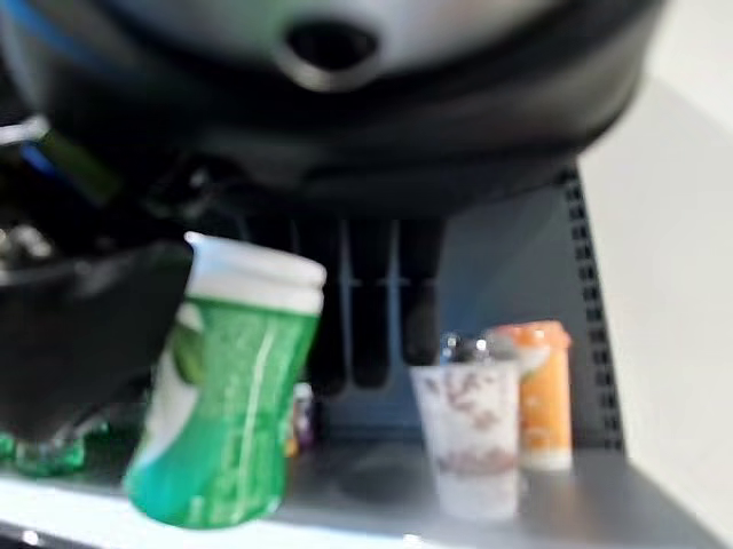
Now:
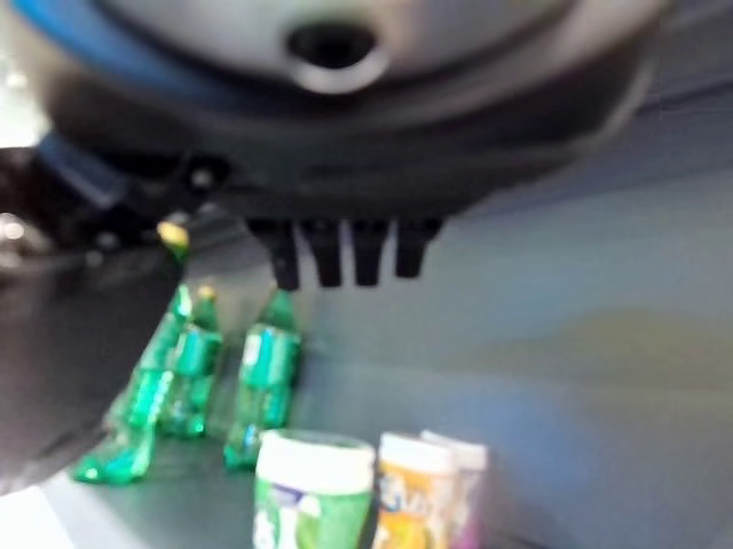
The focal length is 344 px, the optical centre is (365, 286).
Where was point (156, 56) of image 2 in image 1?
on the gripper
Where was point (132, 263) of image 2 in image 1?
on the gripper
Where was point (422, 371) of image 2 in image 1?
hidden
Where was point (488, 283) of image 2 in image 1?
hidden
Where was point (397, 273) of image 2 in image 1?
moved
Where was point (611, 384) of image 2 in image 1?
hidden
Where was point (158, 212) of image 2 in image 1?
on the gripper
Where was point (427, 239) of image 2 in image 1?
on the gripper
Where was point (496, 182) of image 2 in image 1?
on the gripper
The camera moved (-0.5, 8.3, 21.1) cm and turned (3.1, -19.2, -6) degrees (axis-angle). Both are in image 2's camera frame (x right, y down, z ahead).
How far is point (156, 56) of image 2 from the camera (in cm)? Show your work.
Match in image 1: it moves with the camera, so can't triangulate
Depth by eye ~ 4.1 cm
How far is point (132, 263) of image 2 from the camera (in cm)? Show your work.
Match in image 1: it moves with the camera, so can't triangulate
Depth by eye ~ 6.3 cm
